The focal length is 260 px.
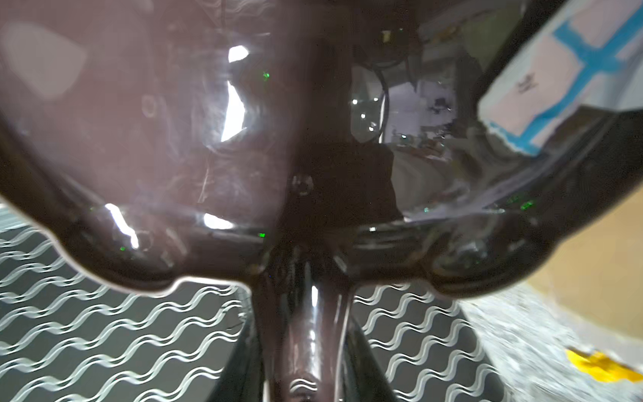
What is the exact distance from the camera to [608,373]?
321 millimetres

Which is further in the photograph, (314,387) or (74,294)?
(74,294)

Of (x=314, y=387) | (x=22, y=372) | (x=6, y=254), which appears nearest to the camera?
(x=314, y=387)

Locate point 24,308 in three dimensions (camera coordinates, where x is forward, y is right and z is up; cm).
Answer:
(44.7, -55.2, -18.6)

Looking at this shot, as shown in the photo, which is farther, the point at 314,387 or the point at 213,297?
the point at 213,297

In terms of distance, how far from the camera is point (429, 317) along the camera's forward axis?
575 millimetres

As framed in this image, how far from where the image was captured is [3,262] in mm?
476

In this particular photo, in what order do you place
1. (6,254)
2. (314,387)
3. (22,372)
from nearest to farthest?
(314,387) < (22,372) < (6,254)

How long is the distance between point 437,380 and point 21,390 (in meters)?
0.723

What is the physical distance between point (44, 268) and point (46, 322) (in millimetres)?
104

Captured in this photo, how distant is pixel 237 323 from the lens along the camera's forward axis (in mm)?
503

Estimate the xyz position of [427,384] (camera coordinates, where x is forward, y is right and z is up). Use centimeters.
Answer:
(51.9, 20.1, -32.7)

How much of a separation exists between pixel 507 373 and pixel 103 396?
68.2 centimetres

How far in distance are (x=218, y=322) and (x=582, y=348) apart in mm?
550

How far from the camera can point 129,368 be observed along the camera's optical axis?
0.439 metres

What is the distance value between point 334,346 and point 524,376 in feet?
1.779

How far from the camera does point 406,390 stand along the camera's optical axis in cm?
50.8

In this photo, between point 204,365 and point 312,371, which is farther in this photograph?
point 204,365

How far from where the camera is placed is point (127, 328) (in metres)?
0.463

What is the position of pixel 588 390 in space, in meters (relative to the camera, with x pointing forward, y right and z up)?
(0.358, 0.337, -0.224)

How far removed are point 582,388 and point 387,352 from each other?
271 millimetres

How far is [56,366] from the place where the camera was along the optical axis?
420mm

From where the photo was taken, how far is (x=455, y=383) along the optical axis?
528mm
